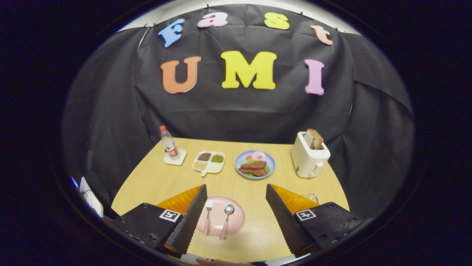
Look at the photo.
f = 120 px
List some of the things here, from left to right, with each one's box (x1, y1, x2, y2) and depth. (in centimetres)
clear plastic bottle: [159, 125, 180, 160]; 49.6 cm
orange letter: [161, 56, 201, 93]; 66.7 cm
white divided sauce dish: [192, 151, 225, 177]; 53.8 cm
pink plate: [197, 195, 245, 236]; 31.7 cm
silver spoon: [220, 204, 235, 240]; 34.9 cm
yellow letter: [221, 51, 277, 89]; 61.9 cm
blue plate: [235, 150, 275, 180]; 57.7 cm
brown cooked meat: [240, 161, 267, 170]; 53.9 cm
white toaster: [291, 132, 330, 178]; 43.1 cm

